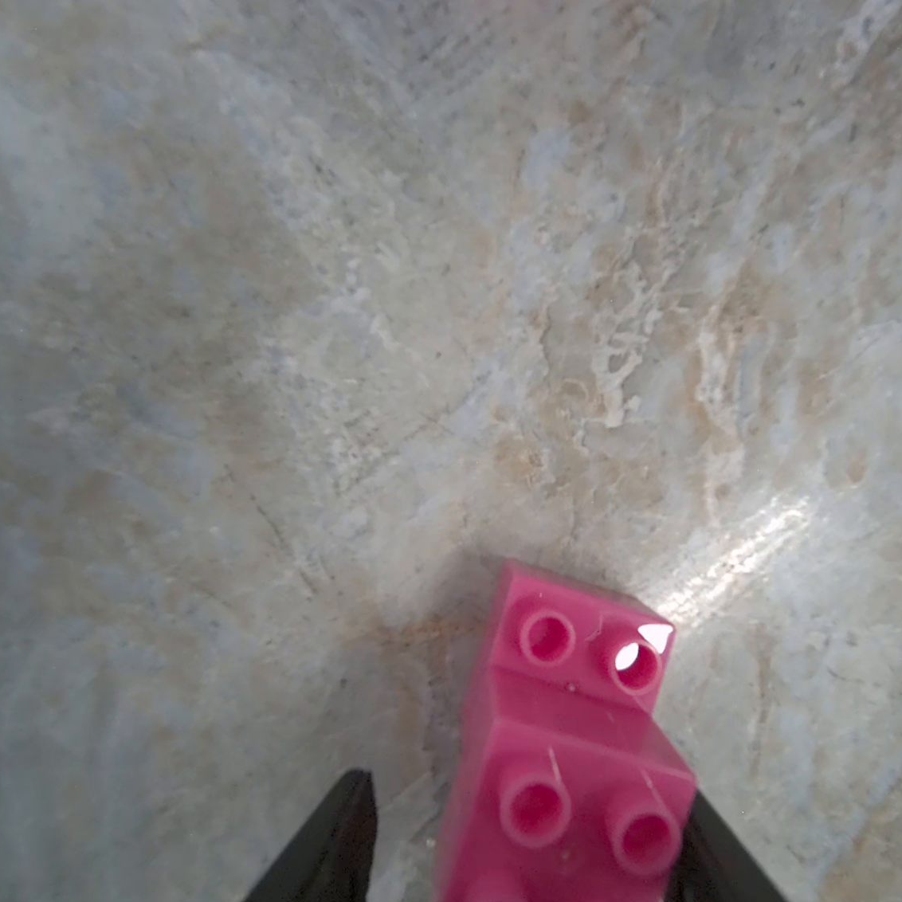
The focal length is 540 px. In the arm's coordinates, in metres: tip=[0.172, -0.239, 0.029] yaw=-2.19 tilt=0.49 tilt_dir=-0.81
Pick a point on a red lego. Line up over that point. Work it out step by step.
Red lego: at (572, 788)
Going straight down, the gripper lands at: (516, 790)
Gap right in the image ≈ 0.005 m
Gap up in the image ≈ 0.011 m
Image right, in the arm's axes = (cos(yaw), sin(yaw)) = (cos(-2.19), sin(-2.19)) = (-0.580, -0.814)
Image up, in the arm's axes = (-sin(yaw), cos(yaw)) = (0.814, -0.580)
Move = gap right × image right + gap up × image up = 0.005 × (-0.580, -0.814) + 0.011 × (0.814, -0.580) = (0.006, -0.010) m
Target = tip + move = (0.172, -0.239) + (0.006, -0.010) = (0.178, -0.249) m
Distance to move = √(0.006² + (-0.010)²) = 0.012 m
Lined up to begin with (within 0.02 m)? 0.012 < 0.02, so yes
